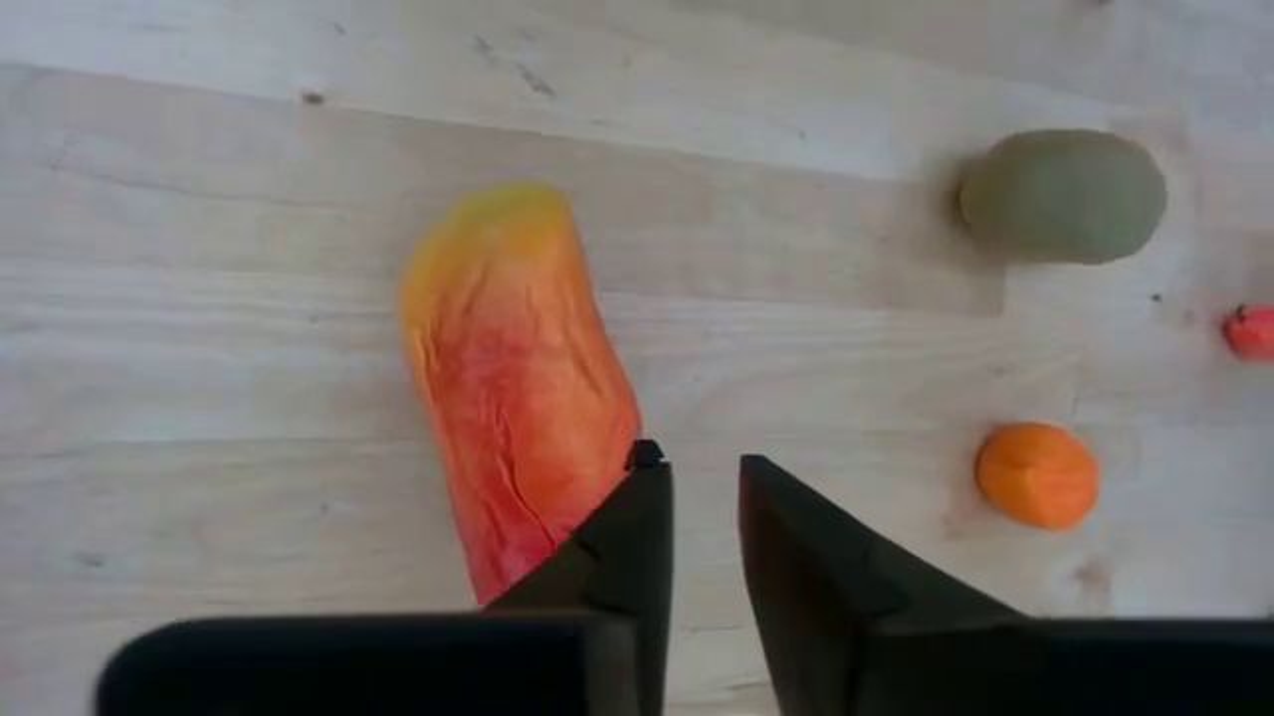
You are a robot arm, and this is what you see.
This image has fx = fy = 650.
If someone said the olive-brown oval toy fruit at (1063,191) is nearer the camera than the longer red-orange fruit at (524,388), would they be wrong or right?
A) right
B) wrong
B
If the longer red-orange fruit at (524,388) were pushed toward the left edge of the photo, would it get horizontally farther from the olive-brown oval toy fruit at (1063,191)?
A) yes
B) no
A
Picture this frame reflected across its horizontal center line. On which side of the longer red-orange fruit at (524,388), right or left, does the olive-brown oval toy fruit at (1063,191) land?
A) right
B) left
A
